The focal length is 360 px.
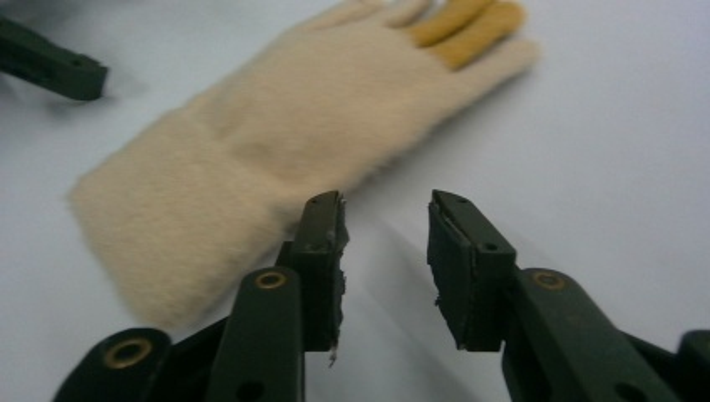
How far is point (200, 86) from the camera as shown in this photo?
0.18 metres

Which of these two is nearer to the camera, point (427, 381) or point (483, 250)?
point (483, 250)

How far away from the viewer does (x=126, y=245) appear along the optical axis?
0.409 ft

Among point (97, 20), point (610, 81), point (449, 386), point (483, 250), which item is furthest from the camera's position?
point (97, 20)

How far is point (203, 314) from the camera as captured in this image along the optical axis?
4.14 inches

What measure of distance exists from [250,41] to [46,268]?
137 mm

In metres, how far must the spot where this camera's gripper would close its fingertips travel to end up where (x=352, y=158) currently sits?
0.03

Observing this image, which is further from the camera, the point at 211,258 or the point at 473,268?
the point at 211,258

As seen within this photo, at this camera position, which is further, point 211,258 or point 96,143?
point 96,143

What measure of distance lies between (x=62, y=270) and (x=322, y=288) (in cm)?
12.1

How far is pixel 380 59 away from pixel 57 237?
0.14m

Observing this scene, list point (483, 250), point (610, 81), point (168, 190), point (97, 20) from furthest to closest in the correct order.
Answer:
point (97, 20), point (610, 81), point (168, 190), point (483, 250)

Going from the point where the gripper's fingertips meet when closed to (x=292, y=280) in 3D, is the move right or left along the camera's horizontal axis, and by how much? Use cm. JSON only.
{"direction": "left", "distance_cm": 2.1}

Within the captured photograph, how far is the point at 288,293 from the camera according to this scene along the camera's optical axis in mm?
65

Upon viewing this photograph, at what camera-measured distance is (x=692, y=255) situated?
118 millimetres

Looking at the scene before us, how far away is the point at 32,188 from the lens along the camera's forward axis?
0.505 ft

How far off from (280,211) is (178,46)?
0.434 ft

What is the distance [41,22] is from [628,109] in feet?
0.99

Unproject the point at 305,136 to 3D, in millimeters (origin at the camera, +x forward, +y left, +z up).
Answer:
(123, 16, 22)

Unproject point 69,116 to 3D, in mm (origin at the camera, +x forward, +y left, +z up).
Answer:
(172, 135, 41)

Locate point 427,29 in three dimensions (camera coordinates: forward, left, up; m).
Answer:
(0.158, -0.033, 0.075)

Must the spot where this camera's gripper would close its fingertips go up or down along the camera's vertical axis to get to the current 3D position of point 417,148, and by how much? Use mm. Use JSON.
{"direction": "up", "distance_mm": 30}

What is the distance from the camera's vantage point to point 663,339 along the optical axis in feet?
0.35

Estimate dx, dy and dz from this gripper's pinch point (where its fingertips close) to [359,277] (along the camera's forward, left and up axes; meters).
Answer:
(0.013, 0.007, -0.018)

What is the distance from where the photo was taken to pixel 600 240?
12.3 centimetres

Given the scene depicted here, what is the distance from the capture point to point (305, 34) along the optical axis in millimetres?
145
